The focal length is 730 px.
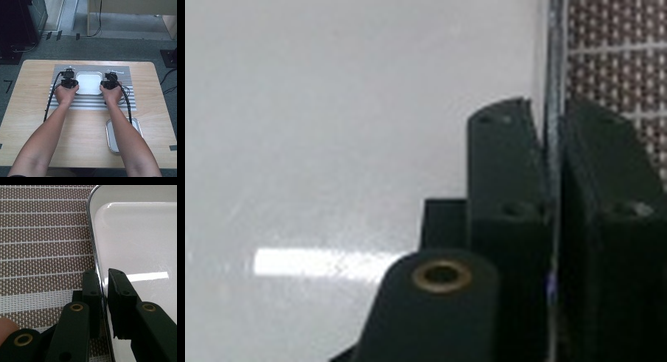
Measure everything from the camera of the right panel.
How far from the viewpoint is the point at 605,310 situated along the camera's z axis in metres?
0.07

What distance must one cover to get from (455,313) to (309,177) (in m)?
0.06

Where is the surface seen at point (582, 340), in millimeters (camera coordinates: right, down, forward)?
(16, 16, 75)

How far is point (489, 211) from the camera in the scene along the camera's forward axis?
7.4 centimetres

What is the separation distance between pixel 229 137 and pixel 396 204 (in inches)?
1.72

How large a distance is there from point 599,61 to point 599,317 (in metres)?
0.06

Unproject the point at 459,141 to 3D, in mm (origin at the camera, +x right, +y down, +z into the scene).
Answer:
(5, -6, 109)

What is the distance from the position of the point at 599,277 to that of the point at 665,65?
0.185ft

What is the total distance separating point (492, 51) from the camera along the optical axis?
114 mm

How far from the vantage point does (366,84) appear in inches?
5.27

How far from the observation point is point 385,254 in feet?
0.35

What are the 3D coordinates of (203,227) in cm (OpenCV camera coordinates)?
(-3.8, 0.8, 13.0)

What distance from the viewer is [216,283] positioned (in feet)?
0.40

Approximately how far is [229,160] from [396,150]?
1.43 inches

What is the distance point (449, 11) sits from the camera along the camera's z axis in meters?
0.13

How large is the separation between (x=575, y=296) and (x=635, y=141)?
0.02 meters

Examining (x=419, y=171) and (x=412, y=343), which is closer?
(x=412, y=343)

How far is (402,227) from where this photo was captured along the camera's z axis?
0.11 meters

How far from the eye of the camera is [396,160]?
0.376ft

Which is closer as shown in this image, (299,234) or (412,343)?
(412,343)
